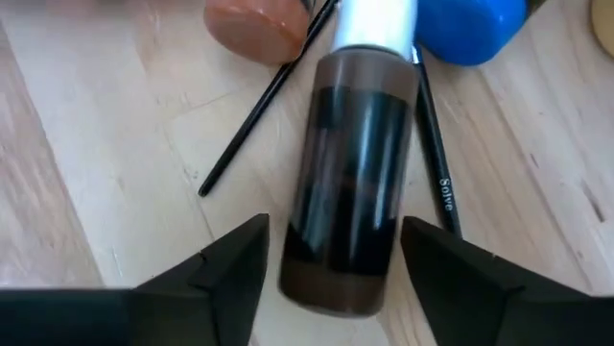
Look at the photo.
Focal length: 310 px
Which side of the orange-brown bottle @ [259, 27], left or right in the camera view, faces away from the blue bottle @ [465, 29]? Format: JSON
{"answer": "left"}
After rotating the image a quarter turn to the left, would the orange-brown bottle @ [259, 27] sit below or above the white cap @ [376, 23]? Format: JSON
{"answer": "below"}
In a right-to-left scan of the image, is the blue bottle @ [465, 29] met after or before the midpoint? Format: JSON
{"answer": "before"}
